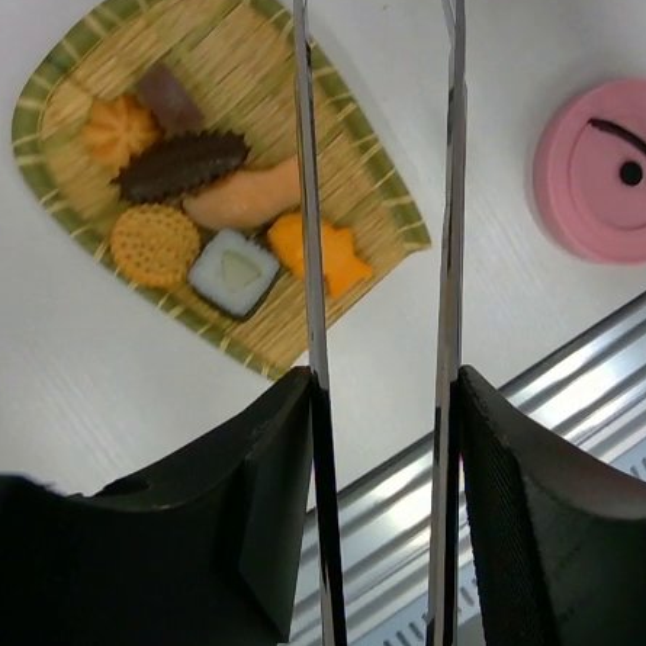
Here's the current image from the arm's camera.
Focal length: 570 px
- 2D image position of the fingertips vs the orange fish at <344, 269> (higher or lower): lower
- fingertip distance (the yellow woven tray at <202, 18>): 25.6 centimetres
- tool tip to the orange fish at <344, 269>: 18.5 centimetres
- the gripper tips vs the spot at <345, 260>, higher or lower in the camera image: lower
